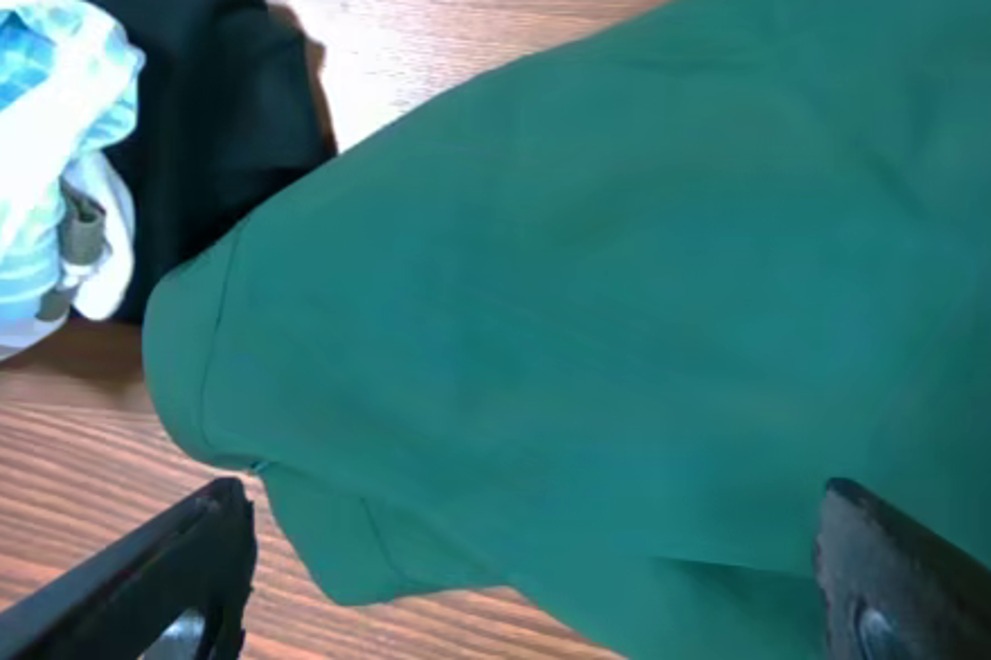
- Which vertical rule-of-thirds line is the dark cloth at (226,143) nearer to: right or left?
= left
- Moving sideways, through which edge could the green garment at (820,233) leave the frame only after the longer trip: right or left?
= left
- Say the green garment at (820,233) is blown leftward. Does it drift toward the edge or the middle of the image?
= the middle
